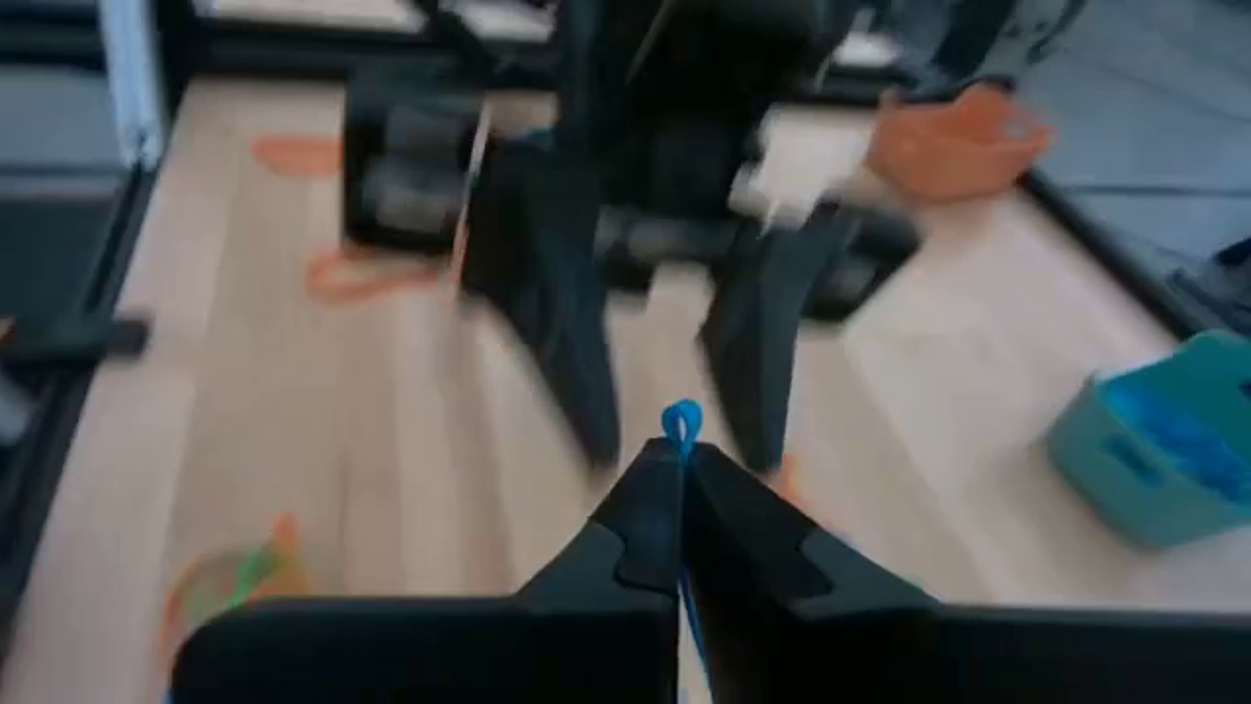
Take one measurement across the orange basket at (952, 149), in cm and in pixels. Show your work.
Real span ≈ 16.3 cm
Edge pixels: (871, 148), (1051, 136)
Span in the image = sqrt((1051 - 871)^2 + (148 - 136)^2) = 180 px
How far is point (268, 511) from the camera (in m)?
0.278
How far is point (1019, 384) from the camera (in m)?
0.429
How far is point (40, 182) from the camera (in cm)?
38.2
